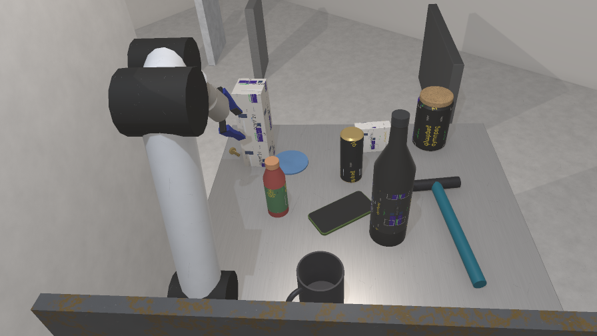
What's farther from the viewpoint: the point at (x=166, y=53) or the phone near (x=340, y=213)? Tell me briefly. The phone near (x=340, y=213), it's more distant.
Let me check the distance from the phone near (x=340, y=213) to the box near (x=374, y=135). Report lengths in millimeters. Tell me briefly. Roughly 244 mm in a straight line.
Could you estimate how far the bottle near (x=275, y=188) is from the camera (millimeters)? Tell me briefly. Somewhere near 893 mm.
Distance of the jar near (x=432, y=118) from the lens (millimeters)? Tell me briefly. Around 1021 mm.
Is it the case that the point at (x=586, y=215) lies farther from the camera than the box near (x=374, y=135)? Yes.
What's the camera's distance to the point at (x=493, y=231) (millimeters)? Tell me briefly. Roughly 887 mm.
